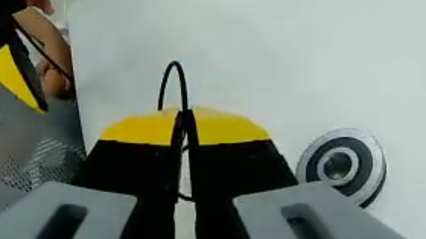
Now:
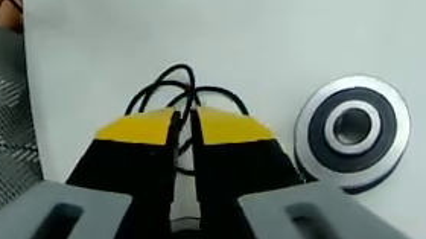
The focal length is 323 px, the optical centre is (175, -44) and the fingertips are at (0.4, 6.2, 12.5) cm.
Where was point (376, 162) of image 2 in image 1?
[357, 190]
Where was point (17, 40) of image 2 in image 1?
[66, 105]
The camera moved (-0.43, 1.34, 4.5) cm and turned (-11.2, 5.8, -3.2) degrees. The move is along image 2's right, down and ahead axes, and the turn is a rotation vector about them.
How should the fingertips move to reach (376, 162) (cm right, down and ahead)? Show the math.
Match in image 1: (357, 190)
Lens distortion: large, but it has little effect on this depth
Without the rotation = (357, 190) rotated by (11.2, -5.8, 3.2) degrees = (290, 104)
Shift in x = 290 - 376 = -86 px
Pixels from centre = 290 - 175 = 115 px
Depth = (focal length * move right - pixels from centre * move ahead) / shift = (323 * (-0.43) - 115 * 4.5) / (-86) = (-138.89 - 517.5) / (-86) = -656.39 / (-86) = 7.6 cm
Right of the camera ≈ 6.8 cm
Down from the camera ≈ 7.0 cm
From the fingertips = (right, down, depth) - fingertips = (6.8, 7.0, 7.6) - (0.4, 6.2, 12.5) = (6.4, 0.8, -4.9) cm
Between the fingers? no
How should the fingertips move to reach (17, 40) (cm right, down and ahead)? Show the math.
Match in image 1: (66, 105)
Lens distortion: too large to triangulate
Depth ≈ 26.0 cm
Right of the camera ≈ -14.3 cm
Down from the camera ≈ 7.6 cm
From the fingertips = (right, down, depth) - fingertips = (-14.3, 7.6, 26.0) - (0.4, 6.2, 12.5) = (-14.7, 1.4, 13.5) cm
Between the fingers? no
